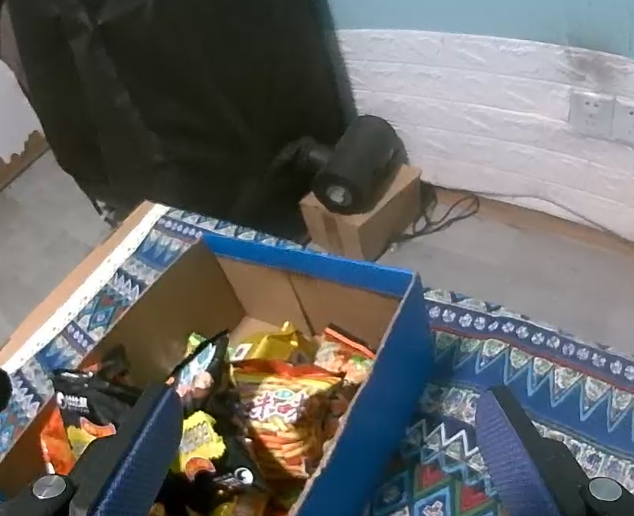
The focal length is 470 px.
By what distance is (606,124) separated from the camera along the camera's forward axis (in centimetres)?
70.9

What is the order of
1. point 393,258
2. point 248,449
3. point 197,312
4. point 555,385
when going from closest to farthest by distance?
point 248,449, point 555,385, point 197,312, point 393,258

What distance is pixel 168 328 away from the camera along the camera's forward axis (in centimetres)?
41.8

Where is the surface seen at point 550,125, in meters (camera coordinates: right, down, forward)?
(0.438, -0.254, 0.792)

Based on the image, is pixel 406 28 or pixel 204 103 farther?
pixel 406 28

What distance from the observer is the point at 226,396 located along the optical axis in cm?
27.5

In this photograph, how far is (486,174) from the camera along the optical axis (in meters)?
0.969

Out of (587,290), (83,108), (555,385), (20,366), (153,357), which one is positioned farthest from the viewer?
(587,290)

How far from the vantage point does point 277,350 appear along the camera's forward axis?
36.3 cm

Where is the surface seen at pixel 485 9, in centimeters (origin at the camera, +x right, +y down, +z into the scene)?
(29.5, -44.2, 71.7)

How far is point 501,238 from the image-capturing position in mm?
966

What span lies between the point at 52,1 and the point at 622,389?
874 mm

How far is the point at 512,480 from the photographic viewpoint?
8.6 cm

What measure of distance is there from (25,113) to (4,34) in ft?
4.989

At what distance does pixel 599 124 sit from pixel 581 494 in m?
0.844

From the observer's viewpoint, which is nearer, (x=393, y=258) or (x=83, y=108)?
(x=83, y=108)

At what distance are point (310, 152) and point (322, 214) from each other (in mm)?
134

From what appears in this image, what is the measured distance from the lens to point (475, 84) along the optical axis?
0.840 metres

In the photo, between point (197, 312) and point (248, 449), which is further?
point (197, 312)

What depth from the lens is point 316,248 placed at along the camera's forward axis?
3.583ft

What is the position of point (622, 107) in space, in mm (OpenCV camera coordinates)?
(525, -265, 666)

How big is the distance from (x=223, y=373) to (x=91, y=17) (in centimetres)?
59.1

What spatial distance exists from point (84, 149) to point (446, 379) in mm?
784
